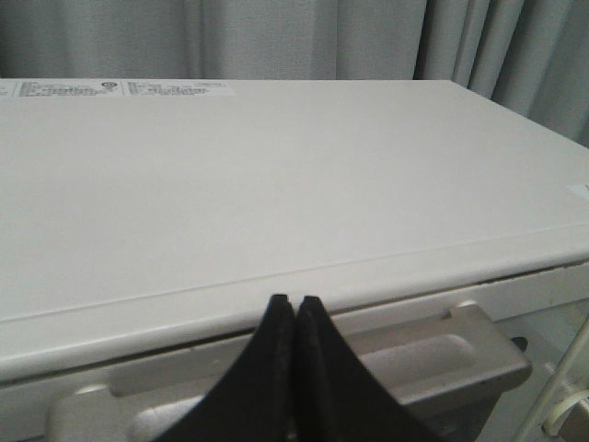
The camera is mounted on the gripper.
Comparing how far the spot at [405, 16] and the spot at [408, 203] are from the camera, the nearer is the spot at [408, 203].
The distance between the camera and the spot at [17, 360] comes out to 99 mm.
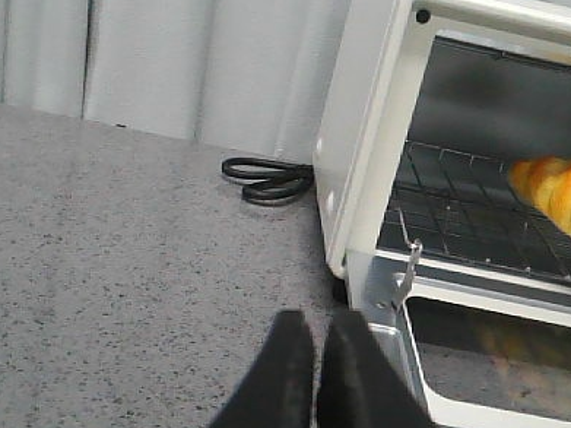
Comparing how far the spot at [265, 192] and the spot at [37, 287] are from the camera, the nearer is the spot at [37, 287].
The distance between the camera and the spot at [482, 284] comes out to 435 mm.
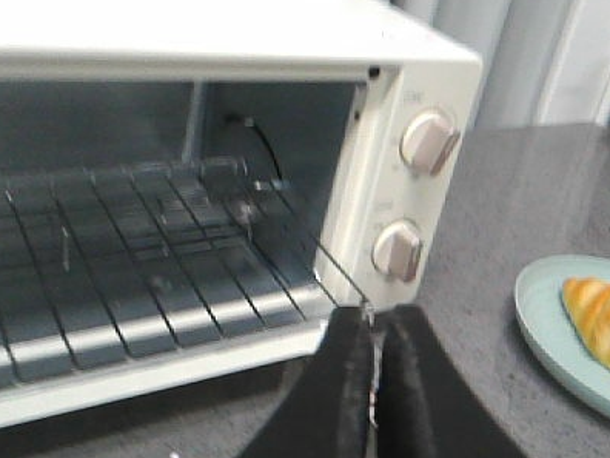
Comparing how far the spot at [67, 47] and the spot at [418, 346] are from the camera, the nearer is the spot at [418, 346].
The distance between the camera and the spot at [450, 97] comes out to 431 mm.
